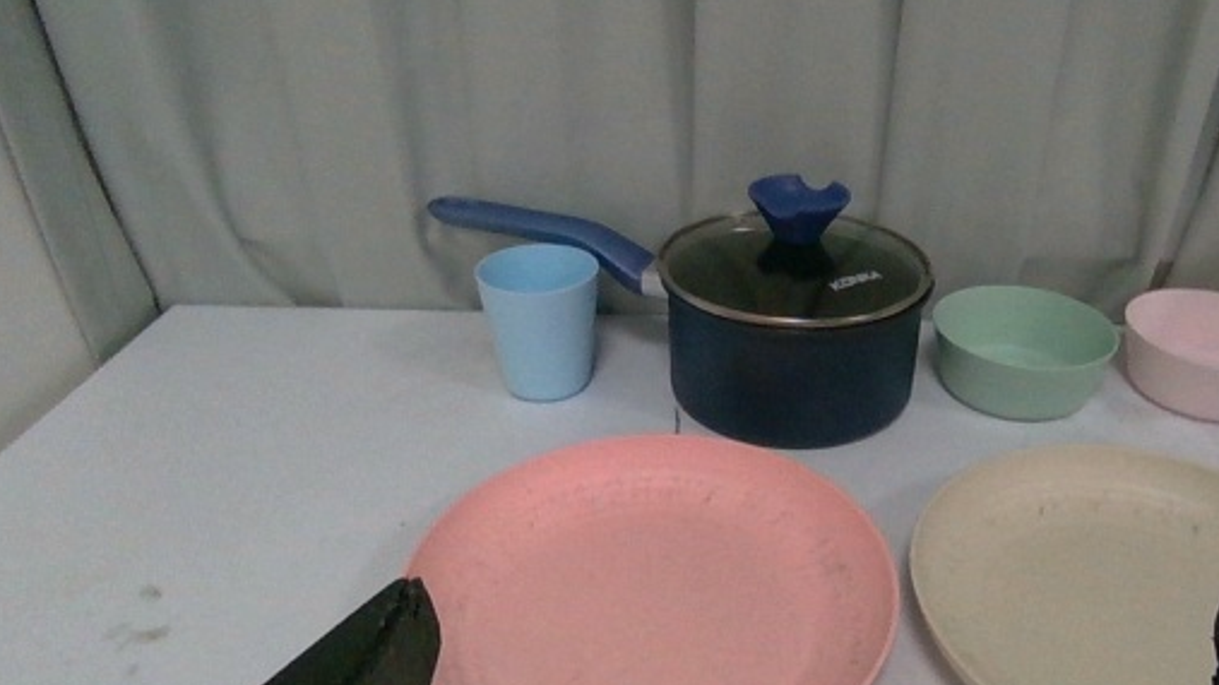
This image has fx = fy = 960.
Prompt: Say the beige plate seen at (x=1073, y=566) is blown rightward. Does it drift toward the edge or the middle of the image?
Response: The edge.

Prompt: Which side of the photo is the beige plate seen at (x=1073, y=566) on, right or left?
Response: Right.

